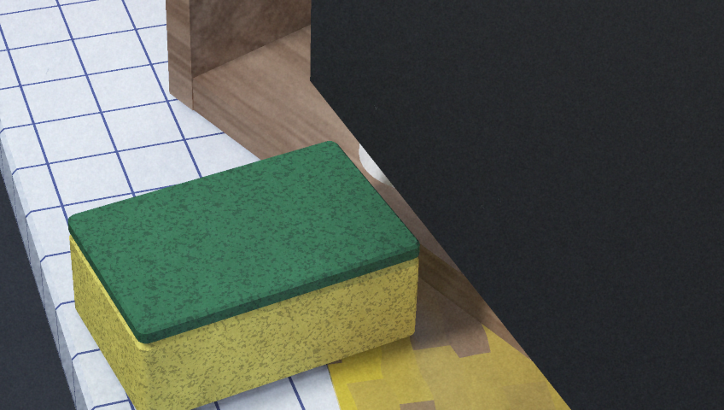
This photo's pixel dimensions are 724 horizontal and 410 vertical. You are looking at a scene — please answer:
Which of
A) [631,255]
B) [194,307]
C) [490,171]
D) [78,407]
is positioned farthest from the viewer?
[78,407]

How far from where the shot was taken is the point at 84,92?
2.532 ft

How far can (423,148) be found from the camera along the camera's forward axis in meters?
0.483

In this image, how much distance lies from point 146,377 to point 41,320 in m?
1.275

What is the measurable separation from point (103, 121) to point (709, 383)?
414 mm

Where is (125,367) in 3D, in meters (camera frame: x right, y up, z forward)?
(-0.075, -0.052, 0.627)

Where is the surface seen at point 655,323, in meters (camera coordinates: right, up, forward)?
(0.059, -0.024, 0.399)

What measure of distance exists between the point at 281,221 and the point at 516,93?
0.740 feet

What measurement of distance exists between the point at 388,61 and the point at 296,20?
291mm

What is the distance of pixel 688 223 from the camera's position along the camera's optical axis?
0.376 meters

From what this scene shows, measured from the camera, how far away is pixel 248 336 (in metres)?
0.624

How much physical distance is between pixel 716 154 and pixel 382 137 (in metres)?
0.157

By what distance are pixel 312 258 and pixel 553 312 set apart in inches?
7.84

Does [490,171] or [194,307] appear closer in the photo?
[490,171]

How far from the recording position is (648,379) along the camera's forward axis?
0.407 m

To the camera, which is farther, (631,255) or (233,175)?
(233,175)

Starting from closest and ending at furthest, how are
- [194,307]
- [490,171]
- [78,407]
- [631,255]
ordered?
[631,255] < [490,171] < [194,307] < [78,407]

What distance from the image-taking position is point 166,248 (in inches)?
24.90

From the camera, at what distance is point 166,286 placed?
618 millimetres

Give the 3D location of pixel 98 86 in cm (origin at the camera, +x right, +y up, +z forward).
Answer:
(-10.4, 4.7, 77.5)

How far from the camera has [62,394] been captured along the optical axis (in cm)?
178.8

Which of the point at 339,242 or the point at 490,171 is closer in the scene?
the point at 490,171

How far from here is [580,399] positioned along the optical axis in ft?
1.440
